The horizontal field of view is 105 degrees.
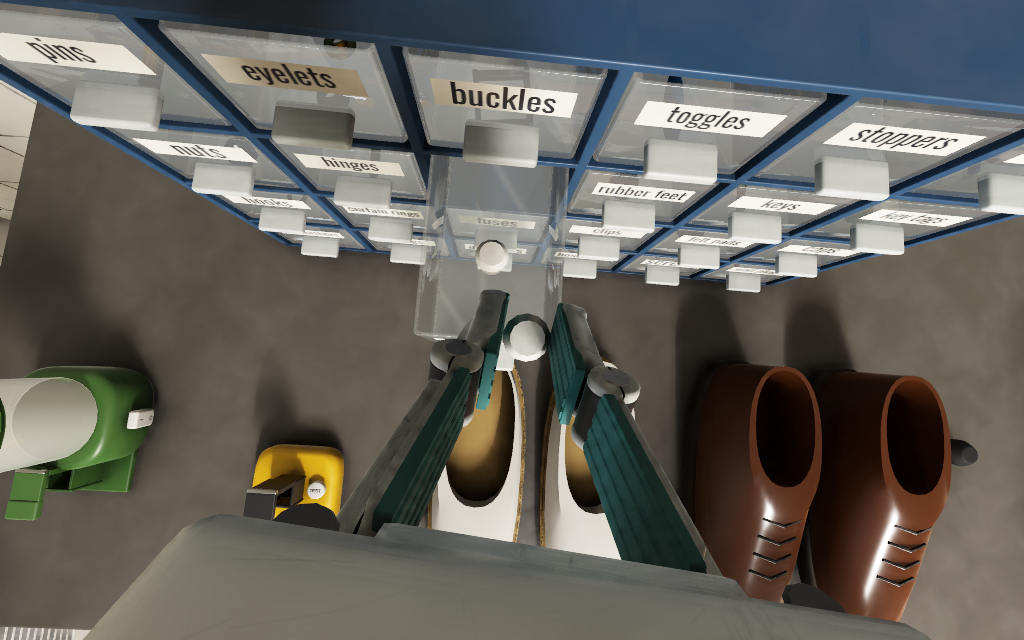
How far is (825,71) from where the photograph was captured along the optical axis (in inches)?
5.77

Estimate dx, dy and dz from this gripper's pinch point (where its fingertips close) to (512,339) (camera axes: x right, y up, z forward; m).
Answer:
(-0.007, -0.001, 0.006)

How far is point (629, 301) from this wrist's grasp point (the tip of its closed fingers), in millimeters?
298

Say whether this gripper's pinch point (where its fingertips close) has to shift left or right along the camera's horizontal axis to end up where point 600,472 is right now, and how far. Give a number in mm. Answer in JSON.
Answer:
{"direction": "right", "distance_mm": 18}

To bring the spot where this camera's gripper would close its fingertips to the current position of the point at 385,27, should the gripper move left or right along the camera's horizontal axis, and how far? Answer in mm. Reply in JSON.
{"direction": "left", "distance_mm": 52}

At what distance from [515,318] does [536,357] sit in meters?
0.020

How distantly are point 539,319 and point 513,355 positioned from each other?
0.067 feet

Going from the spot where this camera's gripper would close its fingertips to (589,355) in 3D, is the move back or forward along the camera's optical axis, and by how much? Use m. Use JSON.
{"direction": "back", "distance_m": 0.032}

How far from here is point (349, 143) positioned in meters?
0.187

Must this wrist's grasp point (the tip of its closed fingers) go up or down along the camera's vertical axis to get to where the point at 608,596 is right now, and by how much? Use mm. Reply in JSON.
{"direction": "down", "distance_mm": 25}

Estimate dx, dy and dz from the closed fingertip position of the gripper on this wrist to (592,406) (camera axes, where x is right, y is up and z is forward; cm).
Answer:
(1.8, -2.0, -4.6)

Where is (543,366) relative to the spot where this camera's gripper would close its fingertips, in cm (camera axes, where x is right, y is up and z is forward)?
(2.7, -4.3, 25.6)

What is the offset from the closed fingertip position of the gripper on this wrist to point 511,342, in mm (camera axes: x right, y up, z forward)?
(-8, -2, 6)

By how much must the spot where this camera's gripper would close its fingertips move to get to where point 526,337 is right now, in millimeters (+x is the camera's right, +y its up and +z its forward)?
(-1, 0, 6)

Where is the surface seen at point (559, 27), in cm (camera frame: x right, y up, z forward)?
(1.7, 10.5, 14.2)

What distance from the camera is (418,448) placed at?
86mm

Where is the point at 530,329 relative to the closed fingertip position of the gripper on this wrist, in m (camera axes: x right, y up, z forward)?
(0.001, 0.003, 0.006)

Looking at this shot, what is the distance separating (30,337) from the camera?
15.84 inches

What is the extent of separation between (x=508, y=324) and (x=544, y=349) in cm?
2.0

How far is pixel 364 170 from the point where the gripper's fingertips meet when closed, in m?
0.156
